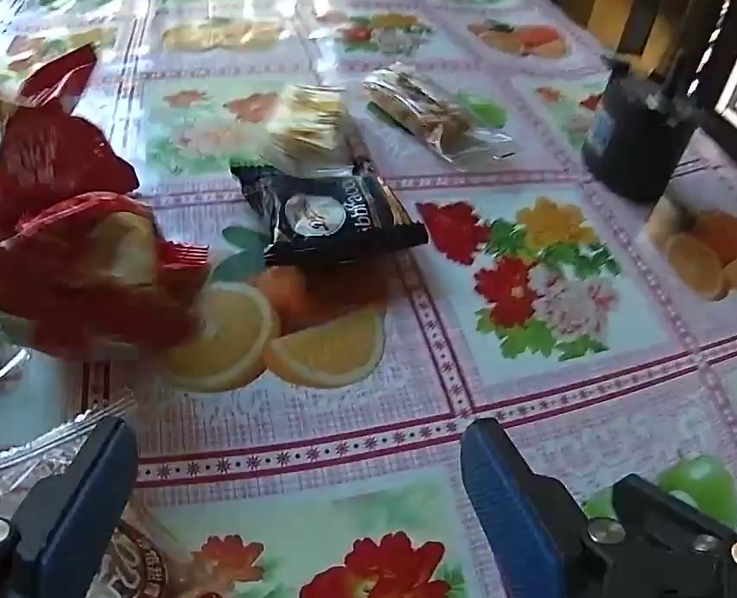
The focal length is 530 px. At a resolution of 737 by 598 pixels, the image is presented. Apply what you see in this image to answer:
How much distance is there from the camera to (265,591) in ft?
0.426

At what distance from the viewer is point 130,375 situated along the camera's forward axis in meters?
0.164

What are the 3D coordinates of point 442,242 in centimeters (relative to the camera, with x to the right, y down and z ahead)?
(3.2, -2.4, 22.6)

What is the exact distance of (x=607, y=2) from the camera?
110.6 centimetres

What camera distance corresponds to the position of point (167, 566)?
10.8 centimetres

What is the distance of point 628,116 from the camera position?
0.244 metres

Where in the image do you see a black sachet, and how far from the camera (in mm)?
(334, 217), 200 mm

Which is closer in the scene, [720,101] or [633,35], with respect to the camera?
[633,35]

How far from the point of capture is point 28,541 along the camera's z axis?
0.065 meters

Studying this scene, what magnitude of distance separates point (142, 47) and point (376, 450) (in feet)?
0.998

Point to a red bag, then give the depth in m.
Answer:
(83, 235), 0.139 m

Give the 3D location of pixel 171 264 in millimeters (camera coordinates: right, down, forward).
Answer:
(-60, -10, 154)

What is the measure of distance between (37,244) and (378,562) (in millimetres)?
135

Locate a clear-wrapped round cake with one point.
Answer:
(139, 580)

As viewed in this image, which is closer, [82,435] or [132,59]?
[82,435]

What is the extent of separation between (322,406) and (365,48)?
10.62 inches

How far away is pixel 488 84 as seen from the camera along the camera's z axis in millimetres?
332

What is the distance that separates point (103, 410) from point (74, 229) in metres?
0.060

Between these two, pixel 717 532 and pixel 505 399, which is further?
pixel 505 399

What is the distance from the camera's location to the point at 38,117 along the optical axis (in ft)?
0.590
